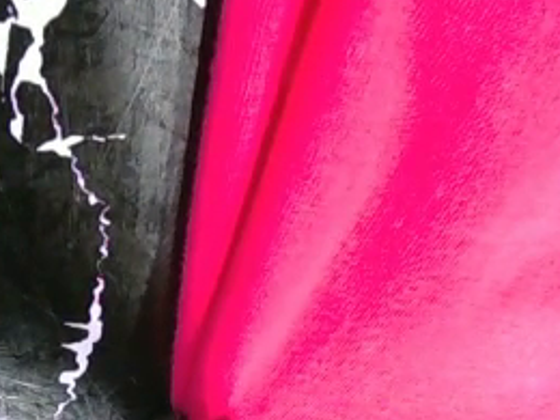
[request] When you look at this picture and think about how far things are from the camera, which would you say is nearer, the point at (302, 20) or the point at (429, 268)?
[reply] the point at (302, 20)
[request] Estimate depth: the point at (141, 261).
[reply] about 12.7 cm
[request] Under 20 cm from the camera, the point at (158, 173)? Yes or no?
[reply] yes
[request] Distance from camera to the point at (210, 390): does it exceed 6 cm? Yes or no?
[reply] yes
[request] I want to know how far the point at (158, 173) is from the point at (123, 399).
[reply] about 4.2 cm
